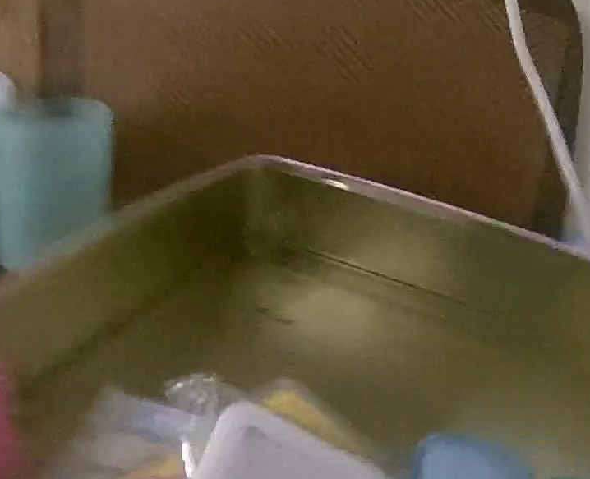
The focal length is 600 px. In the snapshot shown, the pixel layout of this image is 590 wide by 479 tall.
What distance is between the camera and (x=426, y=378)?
12.13 inches

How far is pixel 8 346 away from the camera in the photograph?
222mm

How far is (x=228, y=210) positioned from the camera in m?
0.36

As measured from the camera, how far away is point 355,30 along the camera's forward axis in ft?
1.23

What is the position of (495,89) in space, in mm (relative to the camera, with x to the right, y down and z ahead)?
(131, -102, 384)

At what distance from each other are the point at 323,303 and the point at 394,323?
4.3 centimetres

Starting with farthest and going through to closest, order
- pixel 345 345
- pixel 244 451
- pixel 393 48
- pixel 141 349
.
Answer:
pixel 393 48 > pixel 345 345 > pixel 141 349 > pixel 244 451

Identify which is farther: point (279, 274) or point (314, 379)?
point (279, 274)

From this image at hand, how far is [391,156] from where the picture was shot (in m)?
0.40

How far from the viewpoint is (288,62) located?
38.1 cm

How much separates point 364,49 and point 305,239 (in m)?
0.13

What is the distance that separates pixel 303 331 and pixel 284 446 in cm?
17.0

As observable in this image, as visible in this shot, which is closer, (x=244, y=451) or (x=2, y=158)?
(x=244, y=451)

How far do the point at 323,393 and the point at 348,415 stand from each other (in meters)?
0.02

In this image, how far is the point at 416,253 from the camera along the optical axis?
1.161 ft

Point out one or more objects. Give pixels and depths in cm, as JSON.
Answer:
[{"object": "gold tin", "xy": [446, 257], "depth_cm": 34.7}]

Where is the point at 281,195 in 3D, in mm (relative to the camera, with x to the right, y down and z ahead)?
(-8, -27, 372)

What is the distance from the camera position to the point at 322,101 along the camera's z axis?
39.0 cm
